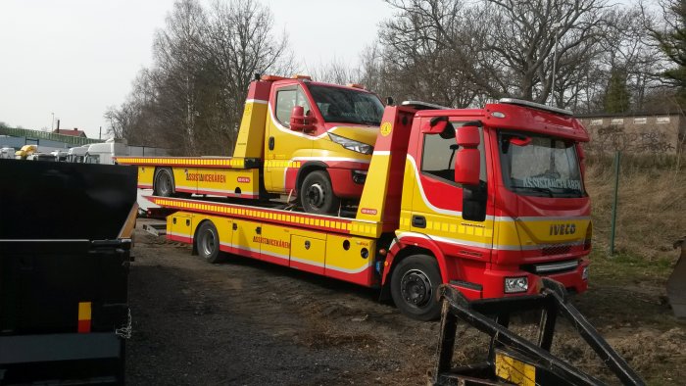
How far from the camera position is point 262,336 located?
20.0ft

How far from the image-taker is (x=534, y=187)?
640 cm

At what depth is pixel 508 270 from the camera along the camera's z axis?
6133 millimetres

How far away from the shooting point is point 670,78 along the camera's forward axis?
26328mm

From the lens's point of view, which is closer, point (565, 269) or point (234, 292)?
point (565, 269)

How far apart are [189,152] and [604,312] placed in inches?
1258

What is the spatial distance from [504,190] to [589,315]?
2563 mm

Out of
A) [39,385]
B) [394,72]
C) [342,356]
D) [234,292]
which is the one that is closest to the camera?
[39,385]

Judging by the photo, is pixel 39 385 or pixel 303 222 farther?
pixel 303 222

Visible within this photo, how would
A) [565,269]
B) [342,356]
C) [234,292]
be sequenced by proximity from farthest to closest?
1. [234,292]
2. [565,269]
3. [342,356]

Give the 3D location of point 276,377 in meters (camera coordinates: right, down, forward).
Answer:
(-0.58, 1.61, 4.91)

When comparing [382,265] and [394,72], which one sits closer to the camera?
[382,265]

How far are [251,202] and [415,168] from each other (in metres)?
4.16

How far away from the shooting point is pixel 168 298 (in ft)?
24.7

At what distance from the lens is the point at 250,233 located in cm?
962

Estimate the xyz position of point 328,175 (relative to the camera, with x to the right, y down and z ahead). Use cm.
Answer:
(-20, -24, 802)

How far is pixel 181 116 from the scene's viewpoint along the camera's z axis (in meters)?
39.4

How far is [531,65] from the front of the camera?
29.9 m

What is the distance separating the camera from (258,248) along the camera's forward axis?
944cm

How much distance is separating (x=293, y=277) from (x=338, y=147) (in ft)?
8.69

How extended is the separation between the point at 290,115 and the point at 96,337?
5.81 metres

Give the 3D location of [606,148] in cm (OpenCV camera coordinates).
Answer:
(876, -148, 1875)

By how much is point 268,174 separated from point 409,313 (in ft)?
11.9
